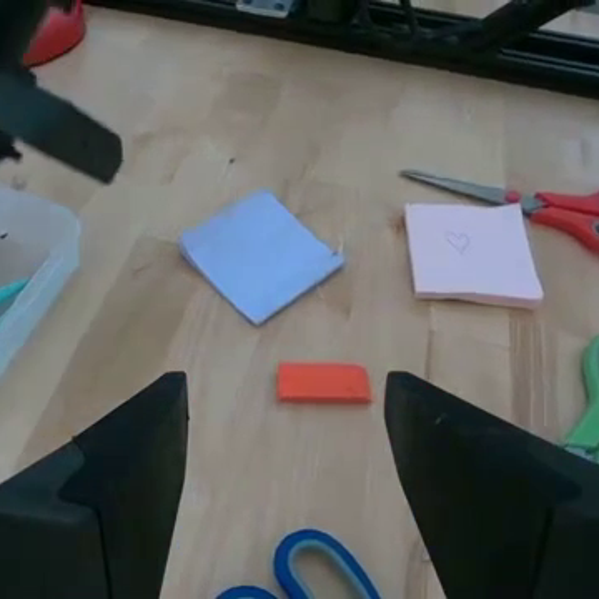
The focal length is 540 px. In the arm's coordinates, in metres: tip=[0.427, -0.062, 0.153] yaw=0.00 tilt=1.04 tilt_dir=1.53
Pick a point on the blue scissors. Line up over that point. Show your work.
Blue scissors: at (308, 539)
Spot straight below the gripper: (238, 581)
Gap right in the picture ≈ 0.030 m
Gap up in the picture ≈ 0.016 m
Picture right, in the arm's axes = (cos(yaw), sin(yaw)) = (cos(0.00), sin(0.00)) = (1.000, 0.000)
Picture up, in the arm's axes = (-sin(yaw), cos(yaw)) = (0.000, 1.000)
Move = gap right × picture right + gap up × picture up = 0.030 × (1.000, 0.000) + 0.016 × (0.000, 1.000) = (0.030, 0.016) m
Target = tip + move = (0.427, -0.062) + (0.030, 0.016) = (0.457, -0.046) m
Length of the move = √(0.030² + 0.016²) = 0.034 m
Already lined up (within 0.02 m)? 0.034 ≥ 0.02, so no
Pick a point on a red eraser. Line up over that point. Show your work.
Red eraser: at (311, 381)
Spot straight below the gripper: (238, 581)
Gap right in the picture ≈ 0.038 m
Gap up in the picture ≈ 0.095 m
Picture right, in the arm's axes = (cos(yaw), sin(yaw)) = (cos(0.00), sin(0.00)) = (1.000, 0.000)
Picture up, in the arm's axes = (-sin(yaw), cos(yaw)) = (0.000, 1.000)
Move = gap right × picture right + gap up × picture up = 0.038 × (1.000, 0.000) + 0.095 × (0.000, 1.000) = (0.038, 0.095) m
Target = tip + move = (0.427, -0.062) + (0.038, 0.095) = (0.465, 0.033) m
Length of the move = √(0.038² + 0.095²) = 0.102 m
Already lined up (within 0.02 m)? 0.102 ≥ 0.02, so no
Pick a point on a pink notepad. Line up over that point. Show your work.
Pink notepad: at (471, 252)
Spot straight below the gripper: (238, 581)
Gap right in the picture ≈ 0.145 m
Gap up in the picture ≈ 0.187 m
Picture right, in the arm's axes = (cos(yaw), sin(yaw)) = (cos(0.00), sin(0.00)) = (1.000, 0.000)
Picture up, in the arm's axes = (-sin(yaw), cos(yaw)) = (0.000, 1.000)
Move = gap right × picture right + gap up × picture up = 0.145 × (1.000, 0.000) + 0.187 × (0.000, 1.000) = (0.145, 0.187) m
Target = tip + move = (0.427, -0.062) + (0.145, 0.187) = (0.572, 0.125) m
Length of the move = √(0.145² + 0.187²) = 0.237 m
Already lined up (within 0.02 m)? 0.237 ≥ 0.02, so no
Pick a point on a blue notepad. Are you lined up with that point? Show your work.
Blue notepad: at (260, 257)
Spot straight below the gripper: (238, 581)
Gap right in the picture ≈ 0.013 m
Gap up in the picture ≈ 0.183 m
Picture right, in the arm's axes = (cos(yaw), sin(yaw)) = (cos(0.00), sin(0.00)) = (1.000, 0.000)
Picture up, in the arm's axes = (-sin(yaw), cos(yaw)) = (0.000, 1.000)
Move = gap right × picture right + gap up × picture up = 0.013 × (1.000, 0.000) + 0.183 × (0.000, 1.000) = (0.013, 0.183) m
Target = tip + move = (0.427, -0.062) + (0.013, 0.183) = (0.440, 0.121) m
Length of the move = √(0.013² + 0.183²) = 0.183 m
Lined up (within 0.02 m)? 0.183 ≥ 0.02, so no
